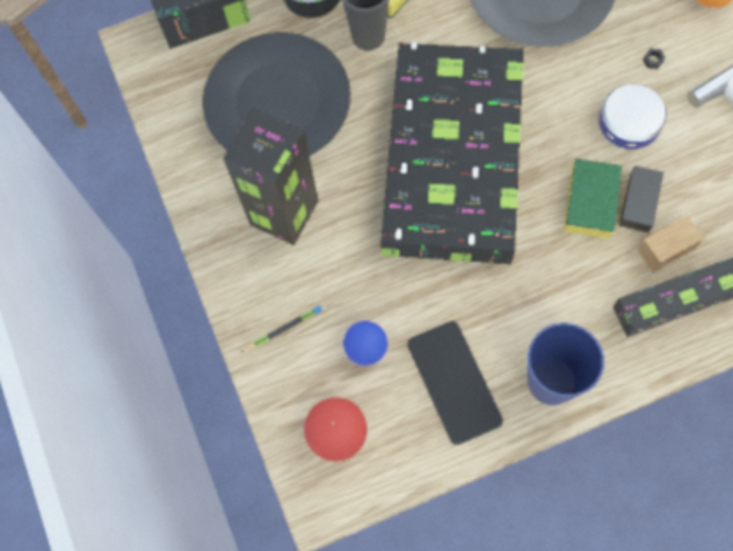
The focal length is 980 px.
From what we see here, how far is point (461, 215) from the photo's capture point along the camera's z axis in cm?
125.4

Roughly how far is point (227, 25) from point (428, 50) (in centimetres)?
29.7

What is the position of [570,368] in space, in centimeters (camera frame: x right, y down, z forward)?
(25.5, 11.7, 123.3)

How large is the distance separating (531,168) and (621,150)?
0.124 meters

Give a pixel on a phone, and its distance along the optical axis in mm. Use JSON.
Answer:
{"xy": [454, 382], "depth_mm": 1229}

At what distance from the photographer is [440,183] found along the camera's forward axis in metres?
1.269

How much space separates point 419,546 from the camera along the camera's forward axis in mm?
1960

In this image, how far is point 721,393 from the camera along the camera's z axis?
6.680ft

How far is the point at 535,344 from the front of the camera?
45.29 inches

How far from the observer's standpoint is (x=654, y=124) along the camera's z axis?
130.3 cm

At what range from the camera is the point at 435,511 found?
6.499ft

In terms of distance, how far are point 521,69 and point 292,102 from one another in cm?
31.6

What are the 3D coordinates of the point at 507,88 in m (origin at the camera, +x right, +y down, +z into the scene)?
(0.187, -0.248, 1.310)

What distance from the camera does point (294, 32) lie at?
1410 millimetres
